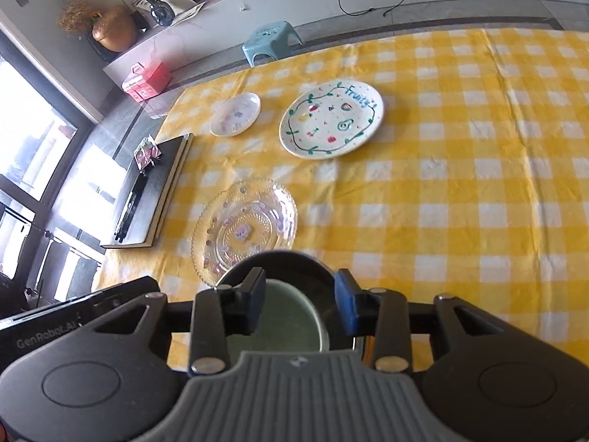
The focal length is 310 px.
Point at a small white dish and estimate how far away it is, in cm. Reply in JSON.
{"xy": [234, 115], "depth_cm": 51.2}
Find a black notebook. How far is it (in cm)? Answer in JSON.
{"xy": [151, 194], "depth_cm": 46.0}
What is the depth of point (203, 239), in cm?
38.8
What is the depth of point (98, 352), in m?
0.052
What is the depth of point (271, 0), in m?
1.334
